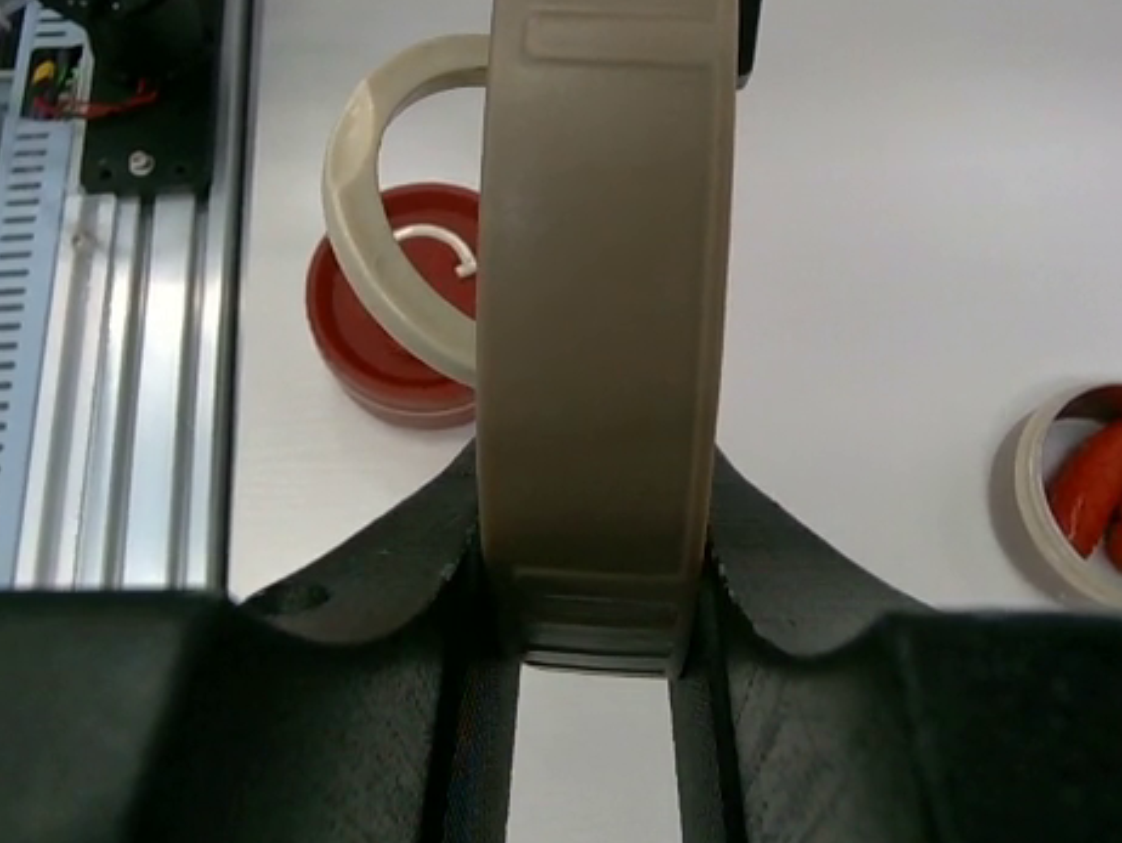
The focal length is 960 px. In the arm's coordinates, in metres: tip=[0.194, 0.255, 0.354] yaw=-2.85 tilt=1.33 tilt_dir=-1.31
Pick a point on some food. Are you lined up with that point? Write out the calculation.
Food: at (1094, 477)
Spot straight below the gripper: (592, 419)
Gap right in the image ≈ 0.286 m
Gap up in the image ≈ 0.078 m (measured in the arm's xy plane; from this camera angle, the point appears below the landing spot)
Image right, in the arm's axes = (cos(yaw), sin(yaw)) = (cos(-2.85), sin(-2.85)) = (-0.958, -0.287)
Image up, in the arm's axes = (-sin(yaw), cos(yaw)) = (0.287, -0.958)
Move = gap right × image right + gap up × image up = 0.286 × (-0.958, -0.287) + 0.078 × (0.287, -0.958) = (-0.252, -0.157) m
Target = tip + move = (0.194, 0.255) + (-0.252, -0.157) = (-0.058, 0.098) m
Length of the move = √((-0.252)² + (-0.157)²) = 0.297 m
Lined up (within 0.02 m)? 0.297 ≥ 0.02, so no
